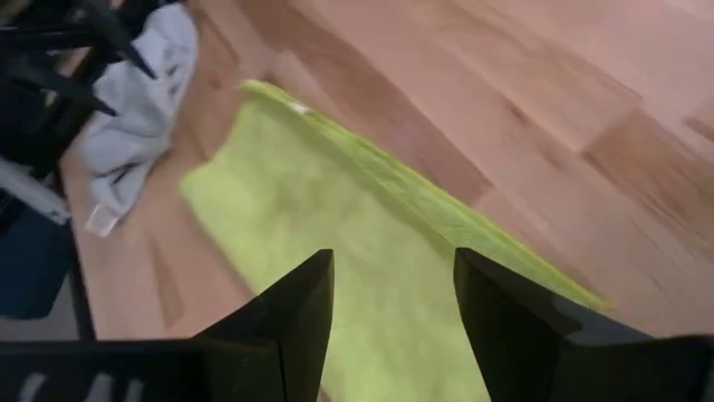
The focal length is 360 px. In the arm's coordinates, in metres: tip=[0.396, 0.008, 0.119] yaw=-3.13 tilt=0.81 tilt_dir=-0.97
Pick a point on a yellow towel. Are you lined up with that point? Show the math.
Yellow towel: at (298, 191)
Where the gripper would land if lowered straight down: (488, 286)
Error right in the picture ≈ -0.138 m
Error up in the picture ≈ 0.078 m
Picture right, in the arm's axes = (cos(yaw), sin(yaw)) = (cos(-3.13), sin(-3.13)) = (-1.000, -0.012)
Picture up, in the arm's axes = (-sin(yaw), cos(yaw)) = (0.012, -1.000)
Move = error right · picture right + error up · picture up = -0.138 · (-1.000, -0.012) + 0.078 · (0.012, -1.000) = (0.139, -0.076) m
Target = tip + move = (0.396, 0.008) + (0.139, -0.076) = (0.535, -0.068) m
Length of the move = √(0.139² + (-0.076)²) = 0.158 m
Lined up (within 0.02 m)? 0.158 ≥ 0.02, so no
